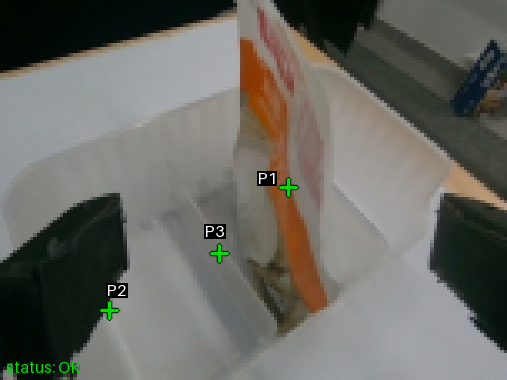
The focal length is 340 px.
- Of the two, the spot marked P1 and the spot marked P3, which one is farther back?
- the spot marked P3
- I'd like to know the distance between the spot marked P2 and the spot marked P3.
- about 8.9 cm
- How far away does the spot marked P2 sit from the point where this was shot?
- about 22.8 cm
